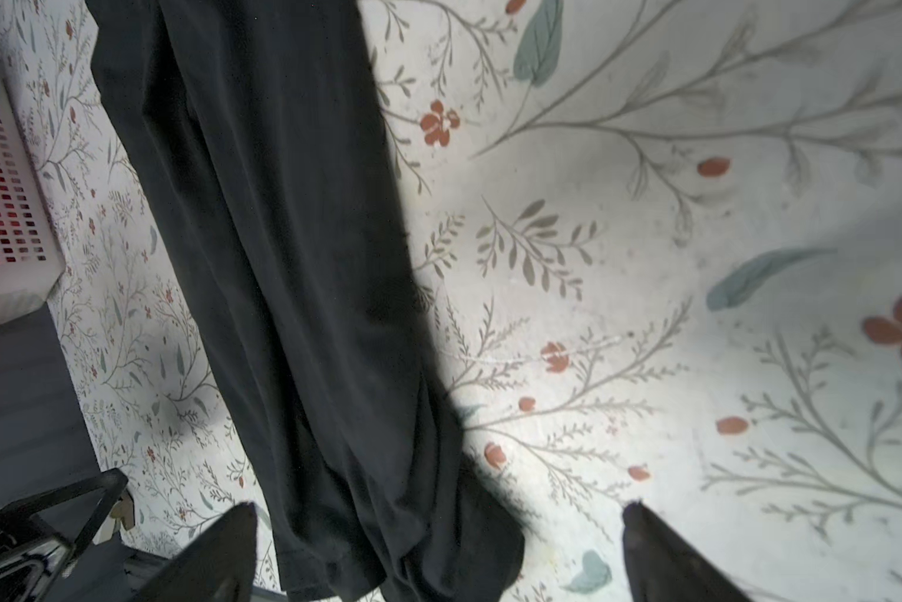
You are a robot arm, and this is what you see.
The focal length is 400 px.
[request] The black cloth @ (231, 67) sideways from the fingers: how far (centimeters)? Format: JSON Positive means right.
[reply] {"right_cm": -11.1}
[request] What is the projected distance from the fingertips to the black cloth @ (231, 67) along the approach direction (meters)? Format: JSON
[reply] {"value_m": 0.185}
